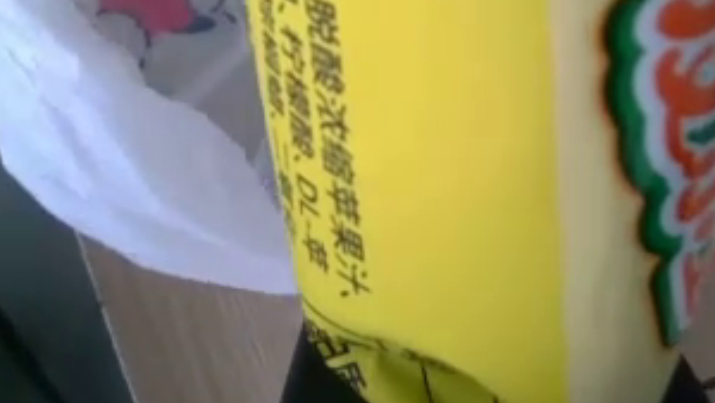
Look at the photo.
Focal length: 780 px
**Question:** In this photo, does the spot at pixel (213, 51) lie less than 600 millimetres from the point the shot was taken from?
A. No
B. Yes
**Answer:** B

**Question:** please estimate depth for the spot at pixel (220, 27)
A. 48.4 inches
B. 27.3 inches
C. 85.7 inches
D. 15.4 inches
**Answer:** D

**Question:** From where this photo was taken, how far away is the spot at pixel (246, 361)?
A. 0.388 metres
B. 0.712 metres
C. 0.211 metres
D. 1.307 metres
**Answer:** A

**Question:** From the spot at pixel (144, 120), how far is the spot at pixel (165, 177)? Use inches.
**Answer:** 0.9 inches

